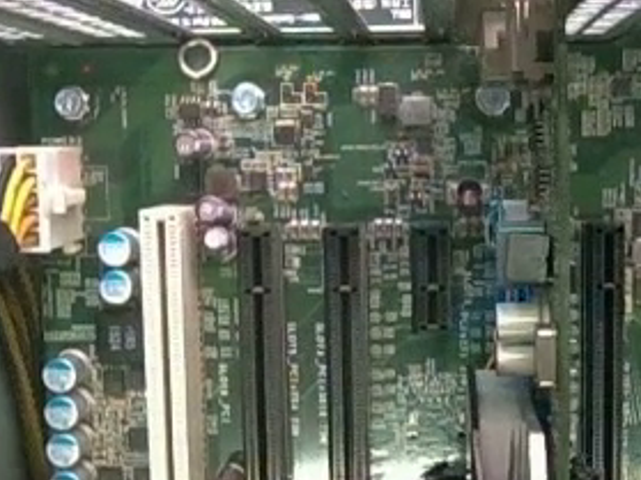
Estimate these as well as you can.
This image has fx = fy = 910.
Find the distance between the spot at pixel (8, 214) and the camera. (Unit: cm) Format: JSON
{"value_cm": 19.9}
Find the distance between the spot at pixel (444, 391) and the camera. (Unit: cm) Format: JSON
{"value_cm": 22.0}
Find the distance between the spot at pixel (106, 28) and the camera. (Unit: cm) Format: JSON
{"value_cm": 19.8}
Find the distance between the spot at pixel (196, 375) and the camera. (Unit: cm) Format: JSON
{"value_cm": 22.4}
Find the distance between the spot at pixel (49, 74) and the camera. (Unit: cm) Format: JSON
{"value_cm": 22.4}
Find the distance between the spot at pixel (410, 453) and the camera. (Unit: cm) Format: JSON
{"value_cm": 22.3}
